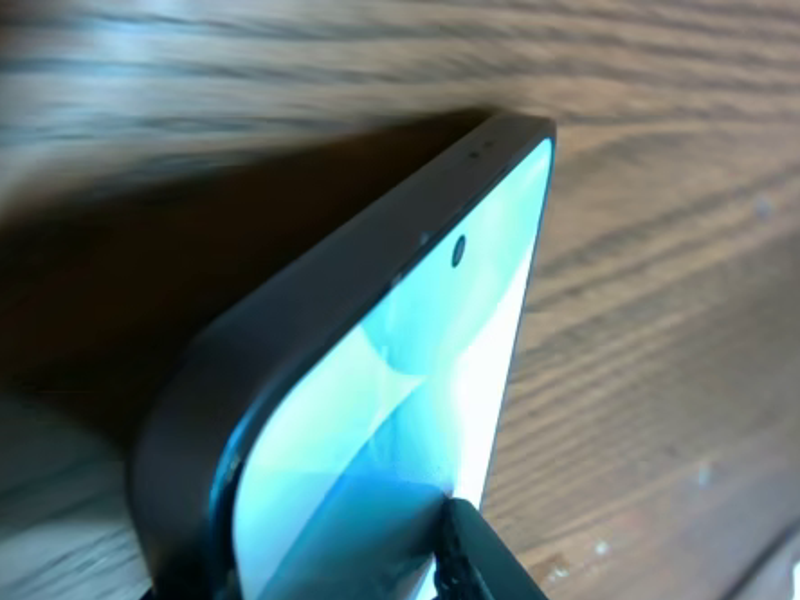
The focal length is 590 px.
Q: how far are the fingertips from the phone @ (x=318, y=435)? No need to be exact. Around 4 cm to the phone @ (x=318, y=435).
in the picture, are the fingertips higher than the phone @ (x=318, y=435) No.
